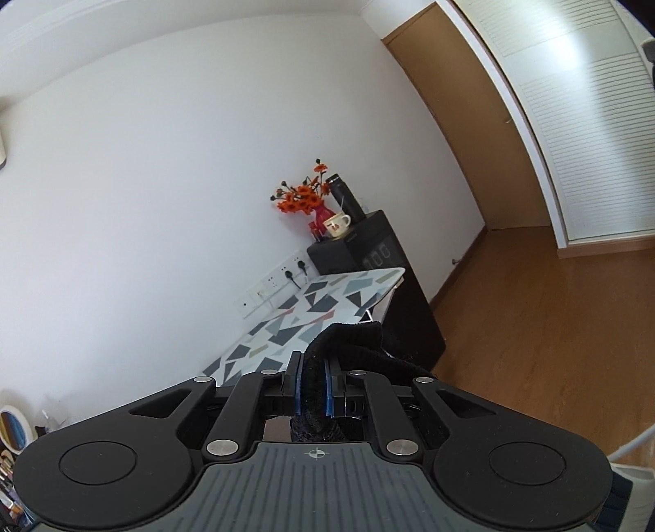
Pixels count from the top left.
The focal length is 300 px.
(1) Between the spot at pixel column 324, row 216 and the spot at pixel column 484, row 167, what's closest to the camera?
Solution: The spot at pixel column 324, row 216
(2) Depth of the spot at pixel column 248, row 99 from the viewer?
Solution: 1.35 m
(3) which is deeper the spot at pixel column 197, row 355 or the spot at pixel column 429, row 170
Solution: The spot at pixel column 429, row 170
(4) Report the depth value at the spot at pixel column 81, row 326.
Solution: 0.97 m
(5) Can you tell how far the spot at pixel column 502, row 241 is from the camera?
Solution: 2.32 m
